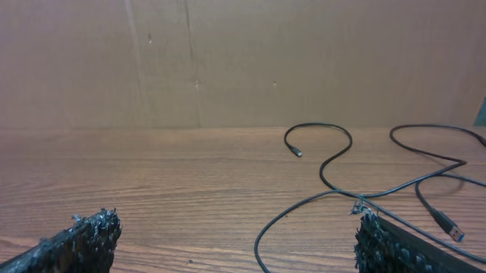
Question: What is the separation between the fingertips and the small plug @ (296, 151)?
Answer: I'd put it at 42.6 centimeters.

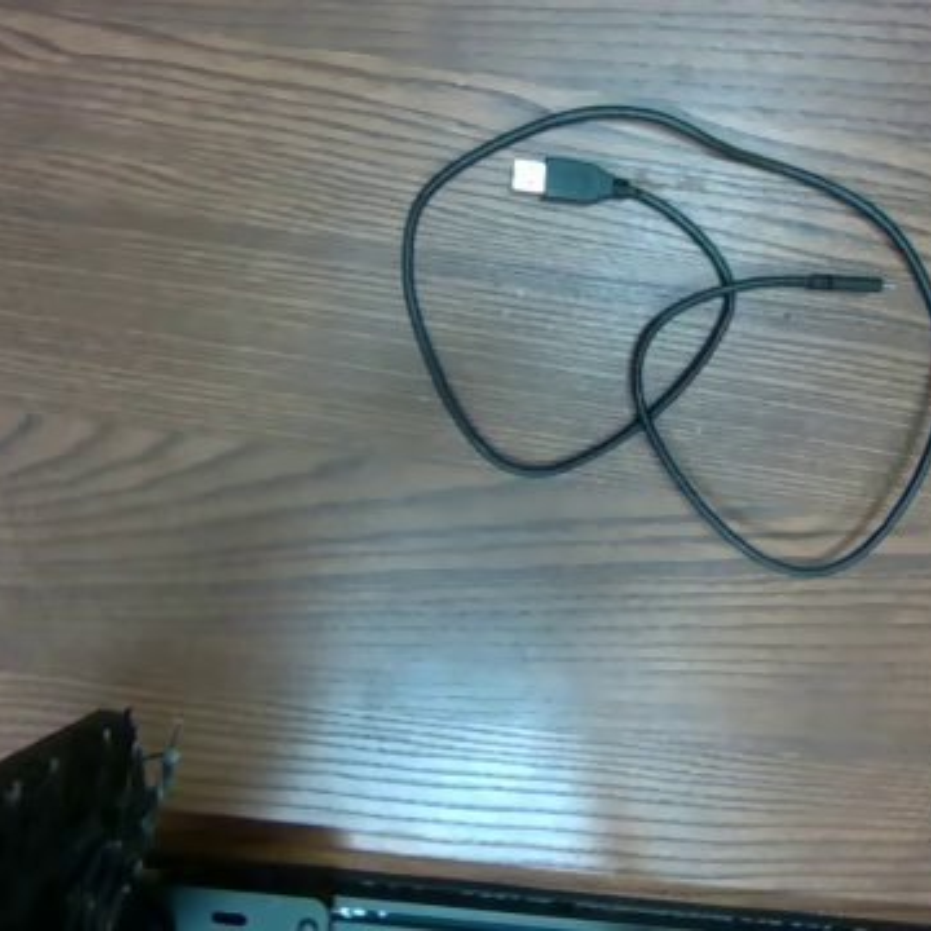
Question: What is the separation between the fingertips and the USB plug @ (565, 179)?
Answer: I'd put it at 28.8 centimeters.

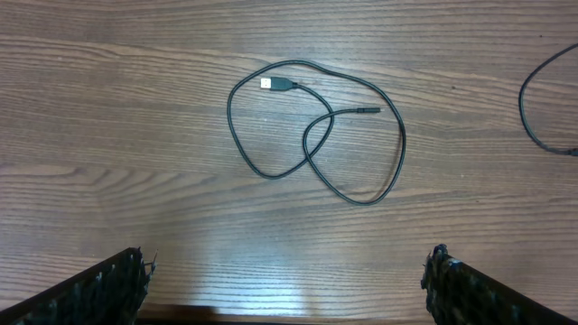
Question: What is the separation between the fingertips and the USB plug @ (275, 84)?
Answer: I'd put it at 31.4 centimeters.

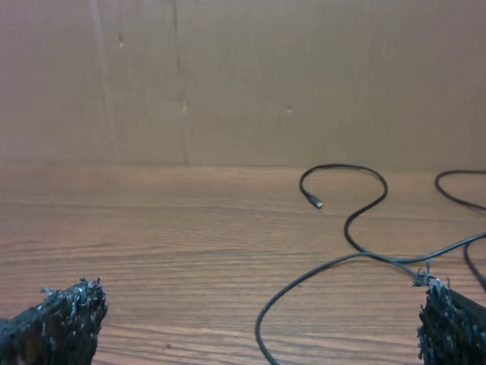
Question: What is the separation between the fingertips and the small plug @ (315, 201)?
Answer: I'd put it at 42.5 centimeters.

